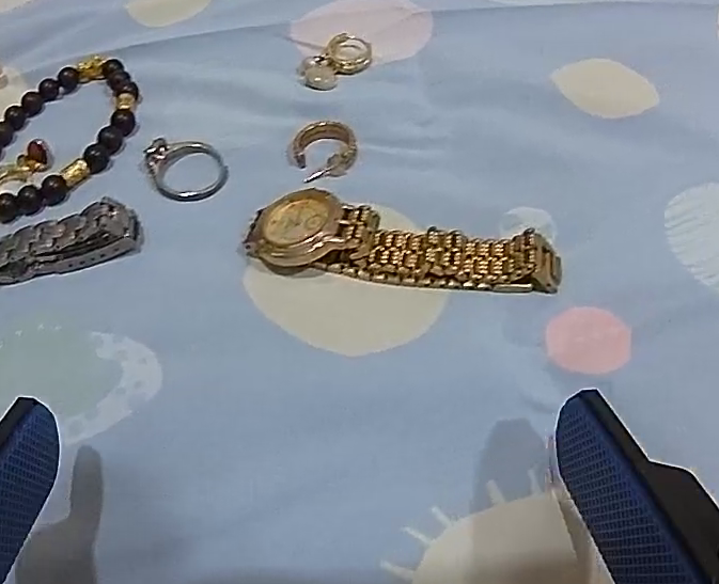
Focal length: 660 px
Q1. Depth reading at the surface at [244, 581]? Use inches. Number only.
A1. 4.5

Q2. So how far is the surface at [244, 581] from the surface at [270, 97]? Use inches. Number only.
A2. 5.5

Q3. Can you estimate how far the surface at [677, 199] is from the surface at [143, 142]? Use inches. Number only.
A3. 6.1

